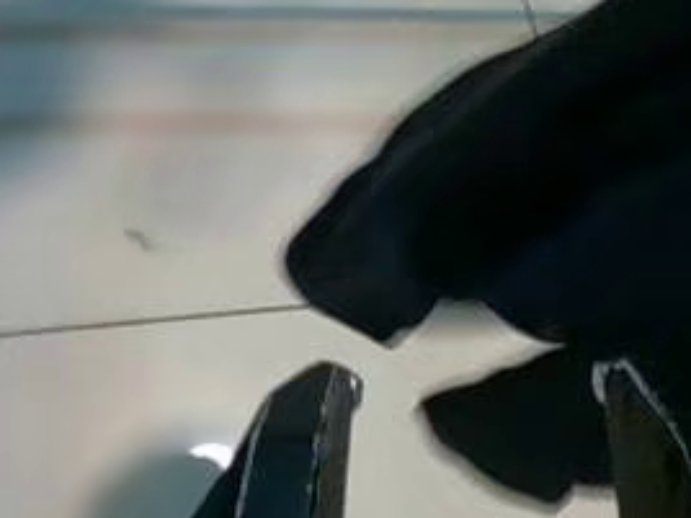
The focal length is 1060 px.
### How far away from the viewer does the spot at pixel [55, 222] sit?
0.778 meters.

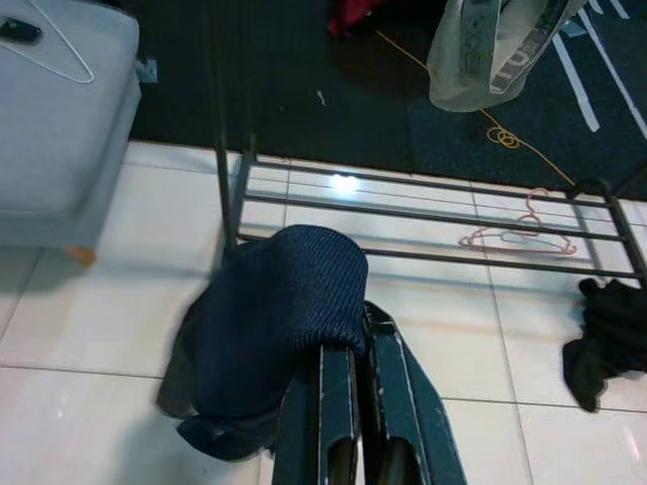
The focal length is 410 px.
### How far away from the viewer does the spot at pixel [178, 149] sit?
1.047 meters.

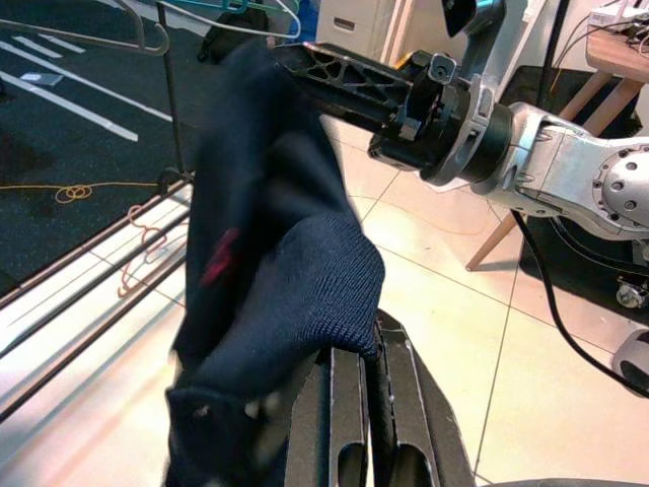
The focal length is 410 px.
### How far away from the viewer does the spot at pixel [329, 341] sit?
0.082 meters.

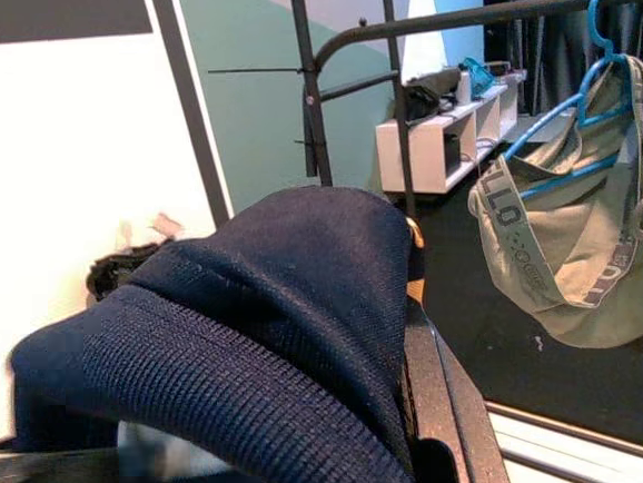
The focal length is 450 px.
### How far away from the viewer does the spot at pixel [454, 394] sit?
0.074 meters.

